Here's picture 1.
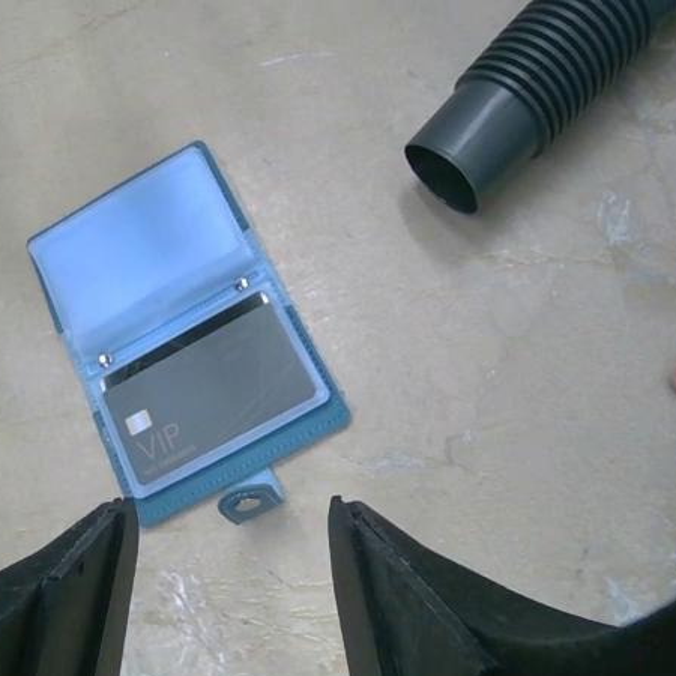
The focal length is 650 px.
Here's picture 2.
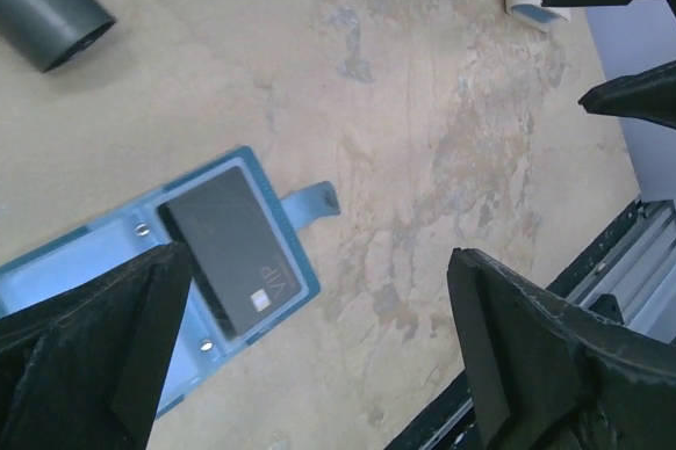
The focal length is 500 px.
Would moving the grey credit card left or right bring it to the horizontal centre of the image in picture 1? Right
